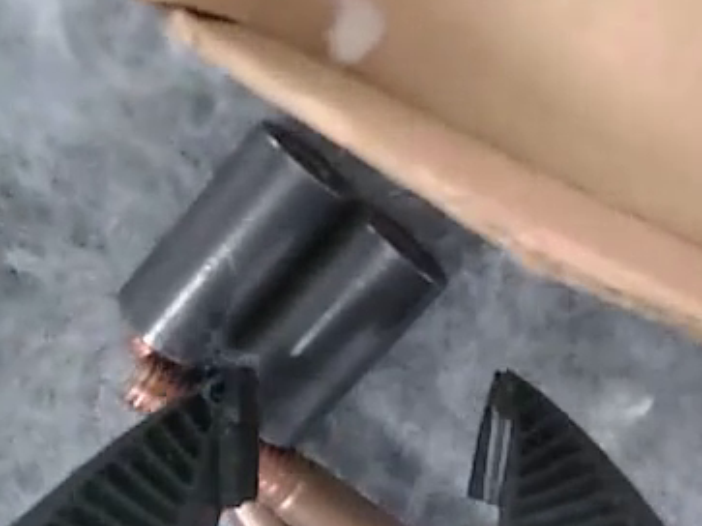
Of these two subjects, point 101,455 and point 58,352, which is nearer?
point 101,455

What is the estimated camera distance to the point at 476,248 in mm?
141

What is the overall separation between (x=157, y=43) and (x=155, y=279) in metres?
0.037

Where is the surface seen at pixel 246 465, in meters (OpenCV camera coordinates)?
(-0.014, 0.027, 0.116)

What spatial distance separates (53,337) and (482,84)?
0.273 ft

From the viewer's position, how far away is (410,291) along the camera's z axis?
0.129 metres

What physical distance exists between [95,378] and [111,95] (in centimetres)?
4.8

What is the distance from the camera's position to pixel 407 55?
13.4cm

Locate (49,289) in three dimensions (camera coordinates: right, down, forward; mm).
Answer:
(-51, 4, 147)

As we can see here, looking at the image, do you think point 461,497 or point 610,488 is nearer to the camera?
point 610,488

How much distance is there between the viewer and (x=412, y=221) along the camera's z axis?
140 mm

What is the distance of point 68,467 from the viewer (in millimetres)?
155

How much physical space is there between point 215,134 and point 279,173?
0.063 feet

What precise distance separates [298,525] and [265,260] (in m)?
0.042

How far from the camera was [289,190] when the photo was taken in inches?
4.94

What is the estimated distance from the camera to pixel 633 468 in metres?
0.149

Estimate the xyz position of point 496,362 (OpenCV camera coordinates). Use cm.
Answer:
(2.4, 1.6, 14.5)

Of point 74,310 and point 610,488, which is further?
point 74,310

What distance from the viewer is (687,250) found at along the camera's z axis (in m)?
0.131

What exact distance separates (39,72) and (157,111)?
20mm

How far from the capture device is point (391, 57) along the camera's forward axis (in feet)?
0.440
